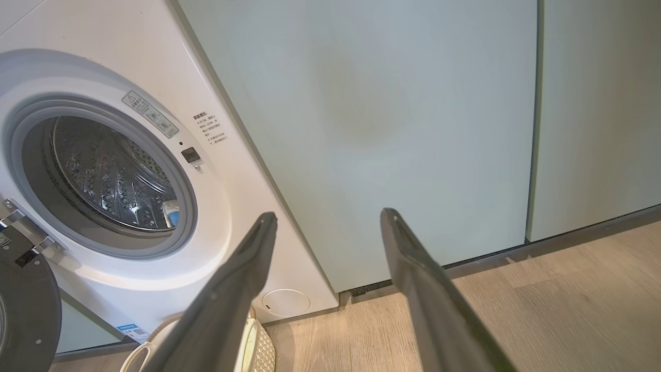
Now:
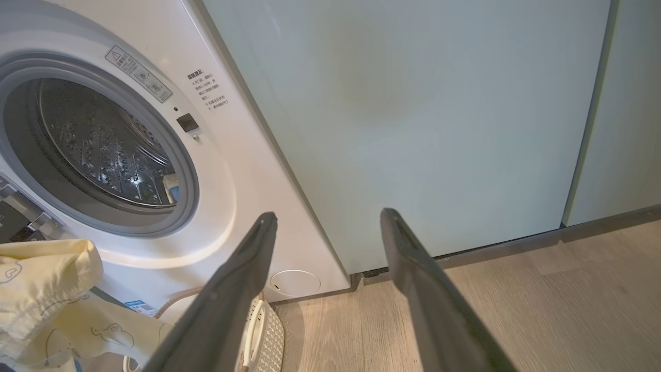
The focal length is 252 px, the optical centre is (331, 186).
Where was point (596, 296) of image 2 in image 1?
[562, 305]
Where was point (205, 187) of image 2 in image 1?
[203, 211]
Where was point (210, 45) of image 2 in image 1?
[214, 92]
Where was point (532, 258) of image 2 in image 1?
[505, 272]
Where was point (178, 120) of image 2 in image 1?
[183, 152]
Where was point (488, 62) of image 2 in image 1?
[443, 104]
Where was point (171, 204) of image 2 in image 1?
[169, 228]
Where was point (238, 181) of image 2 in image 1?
[234, 205]
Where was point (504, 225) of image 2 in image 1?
[475, 242]
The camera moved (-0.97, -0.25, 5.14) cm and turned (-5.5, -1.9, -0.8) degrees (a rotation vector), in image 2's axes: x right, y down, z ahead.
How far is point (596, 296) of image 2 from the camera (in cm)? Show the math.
In image 1: (562, 305)
Lens distortion: too large to triangulate
Depth by eye ≈ 43.2 cm
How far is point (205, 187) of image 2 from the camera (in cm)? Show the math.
In image 1: (203, 211)
Lens distortion: small
Corrected for the turn = (203, 211) rotated by (5.5, 1.9, 0.8) degrees = (214, 185)
Shift in x = 214 - 205 = 9 px, too small to triangulate
Depth by eye ≈ 41.9 cm
